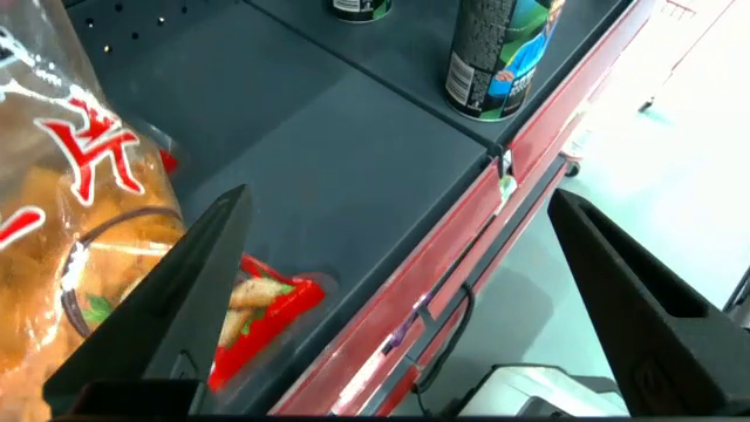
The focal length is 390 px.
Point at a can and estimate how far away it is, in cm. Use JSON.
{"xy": [504, 27], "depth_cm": 23.5}
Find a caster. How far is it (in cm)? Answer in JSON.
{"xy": [574, 165], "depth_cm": 140.3}
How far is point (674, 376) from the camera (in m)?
0.077
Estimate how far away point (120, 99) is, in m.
0.311
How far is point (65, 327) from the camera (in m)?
0.160
